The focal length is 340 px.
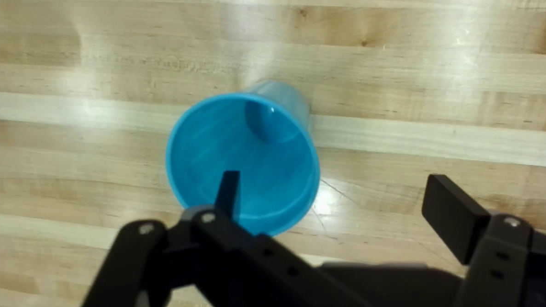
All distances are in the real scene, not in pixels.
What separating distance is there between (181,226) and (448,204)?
106 millimetres

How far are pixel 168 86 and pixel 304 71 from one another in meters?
0.11

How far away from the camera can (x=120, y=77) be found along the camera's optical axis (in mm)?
281

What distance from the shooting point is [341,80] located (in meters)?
0.25

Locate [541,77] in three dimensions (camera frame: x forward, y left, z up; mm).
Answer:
(231, -185, 52)

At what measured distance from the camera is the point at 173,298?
0.35 metres

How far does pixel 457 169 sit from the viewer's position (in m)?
0.26

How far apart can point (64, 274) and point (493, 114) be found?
441 millimetres

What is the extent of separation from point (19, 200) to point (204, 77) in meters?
0.25

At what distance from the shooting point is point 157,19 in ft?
0.85

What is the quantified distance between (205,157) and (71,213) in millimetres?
223

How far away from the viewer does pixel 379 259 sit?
302 mm

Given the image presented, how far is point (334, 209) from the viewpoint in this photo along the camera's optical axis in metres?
0.29

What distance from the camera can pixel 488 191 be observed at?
0.27 m

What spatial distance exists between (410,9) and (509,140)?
122 mm

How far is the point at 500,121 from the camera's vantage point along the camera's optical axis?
24.6 cm

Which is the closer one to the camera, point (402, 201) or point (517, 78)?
point (517, 78)

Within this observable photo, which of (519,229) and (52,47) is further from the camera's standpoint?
(52,47)

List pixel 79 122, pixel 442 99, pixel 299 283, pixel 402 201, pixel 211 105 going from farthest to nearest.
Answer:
pixel 79 122 → pixel 402 201 → pixel 442 99 → pixel 211 105 → pixel 299 283

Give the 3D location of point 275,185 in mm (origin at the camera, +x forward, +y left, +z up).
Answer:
(216, -2, -20)

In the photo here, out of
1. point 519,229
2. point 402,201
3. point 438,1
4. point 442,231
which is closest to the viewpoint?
point 519,229

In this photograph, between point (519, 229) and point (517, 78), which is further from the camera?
point (517, 78)

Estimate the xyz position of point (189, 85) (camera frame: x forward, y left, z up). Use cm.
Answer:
(27.4, 6.8, 5.5)
